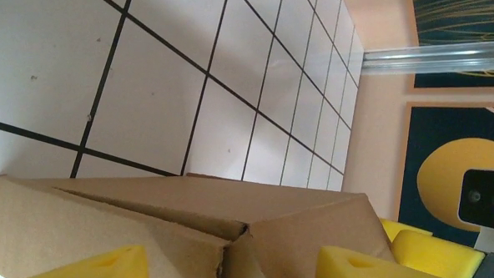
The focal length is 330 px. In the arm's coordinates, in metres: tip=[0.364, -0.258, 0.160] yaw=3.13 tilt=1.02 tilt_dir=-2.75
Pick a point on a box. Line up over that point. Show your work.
Box: pixel (233, 246)
Where the gripper would land: (226, 259)
Error right in the picture: about 0.001 m
Error up in the picture: about 0.004 m
Picture right, in the arm's axes = (cos(yaw), sin(yaw)) = (cos(3.13), sin(3.13)) = (-1.000, 0.012)
Picture up, in the arm's axes = (-sin(yaw), cos(yaw)) = (-0.012, -1.000)
Move = error right * picture right + error up * picture up = 0.001 * (-1.000, 0.012) + 0.004 * (-0.012, -1.000) = (-0.001, -0.004) m
Goal = tip + move = (0.364, -0.258) + (-0.001, -0.004) = (0.363, -0.262) m
Length of the move = sqrt((-0.001)^2 + (-0.004)^2) = 0.004 m
Lined up already (within 0.02 m)? 0.004 < 0.02, so yes
